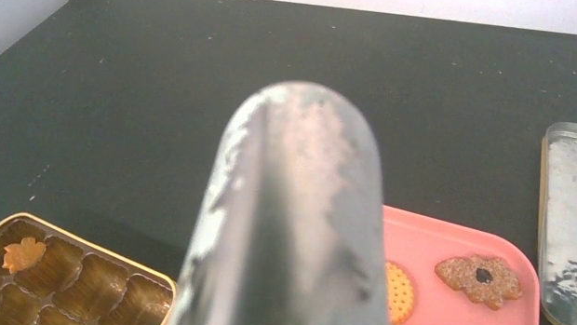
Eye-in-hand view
A grasp on the cookie near x=476, y=275 requires a jaw opening of about 0.035 meters.
